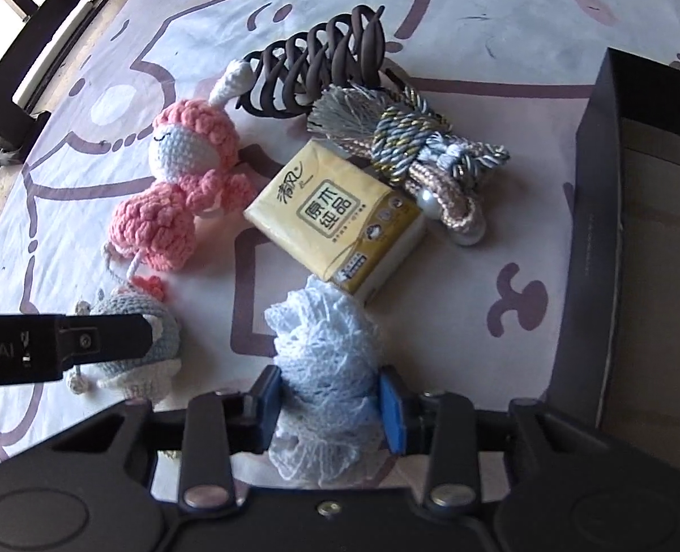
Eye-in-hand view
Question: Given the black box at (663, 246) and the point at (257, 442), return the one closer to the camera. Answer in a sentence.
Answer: Between the point at (257, 442) and the black box at (663, 246), the nearer to the camera turns out to be the point at (257, 442).

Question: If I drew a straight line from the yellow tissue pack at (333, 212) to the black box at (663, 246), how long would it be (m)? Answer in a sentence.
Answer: The yellow tissue pack at (333, 212) and the black box at (663, 246) sit about 0.173 m from each other.

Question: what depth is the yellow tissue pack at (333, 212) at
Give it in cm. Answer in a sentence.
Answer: From the viewpoint of this photo, the yellow tissue pack at (333, 212) is 19.2 cm away.

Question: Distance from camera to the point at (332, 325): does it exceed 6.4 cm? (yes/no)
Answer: Yes

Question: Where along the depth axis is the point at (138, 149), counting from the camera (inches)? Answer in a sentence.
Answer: From the lens, the point at (138, 149) is about 11.0 in away.

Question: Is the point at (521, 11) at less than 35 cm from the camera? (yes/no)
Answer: Yes

